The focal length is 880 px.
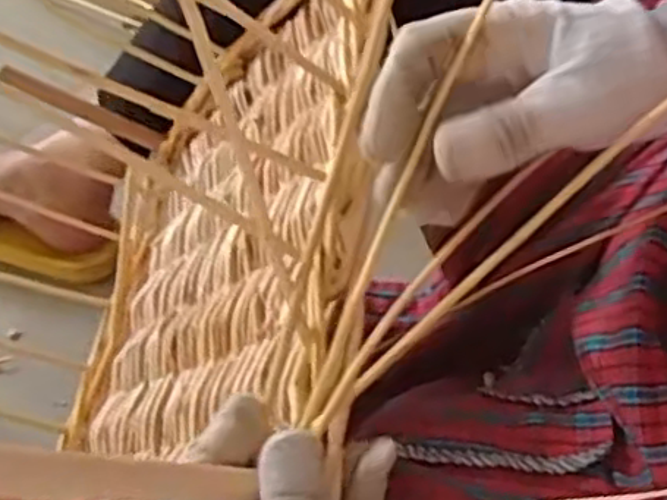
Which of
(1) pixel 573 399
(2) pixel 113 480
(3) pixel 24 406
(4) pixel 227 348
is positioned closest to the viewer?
(2) pixel 113 480

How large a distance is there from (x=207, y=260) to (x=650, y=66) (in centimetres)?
33.1

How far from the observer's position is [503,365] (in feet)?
1.82

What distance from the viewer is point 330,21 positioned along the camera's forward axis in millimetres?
511

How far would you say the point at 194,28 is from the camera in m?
0.61

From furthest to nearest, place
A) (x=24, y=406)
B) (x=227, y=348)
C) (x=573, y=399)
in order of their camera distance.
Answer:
(x=24, y=406) → (x=227, y=348) → (x=573, y=399)

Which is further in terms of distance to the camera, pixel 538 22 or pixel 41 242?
pixel 41 242

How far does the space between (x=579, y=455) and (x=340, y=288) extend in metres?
0.14

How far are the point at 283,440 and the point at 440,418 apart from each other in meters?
0.12

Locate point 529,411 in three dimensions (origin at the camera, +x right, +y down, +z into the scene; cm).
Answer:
(9.9, 8.1, 43.7)

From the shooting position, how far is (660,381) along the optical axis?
382 mm

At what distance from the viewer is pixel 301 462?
354 millimetres

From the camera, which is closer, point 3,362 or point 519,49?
point 519,49

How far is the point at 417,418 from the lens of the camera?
462 mm

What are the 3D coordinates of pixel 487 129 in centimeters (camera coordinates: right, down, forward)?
(6.0, -4.7, 33.5)

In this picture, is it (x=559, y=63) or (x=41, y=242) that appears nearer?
(x=559, y=63)

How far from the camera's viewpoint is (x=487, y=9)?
0.34 meters

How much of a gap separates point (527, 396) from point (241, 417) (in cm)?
15.1

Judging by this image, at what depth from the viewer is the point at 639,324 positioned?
39.1 centimetres

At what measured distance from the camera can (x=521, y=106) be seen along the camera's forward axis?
1.098 feet

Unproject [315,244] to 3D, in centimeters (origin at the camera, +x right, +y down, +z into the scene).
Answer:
(-0.7, -0.3, 40.4)

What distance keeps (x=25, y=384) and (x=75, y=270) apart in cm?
11.0

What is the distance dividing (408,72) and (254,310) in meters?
0.19
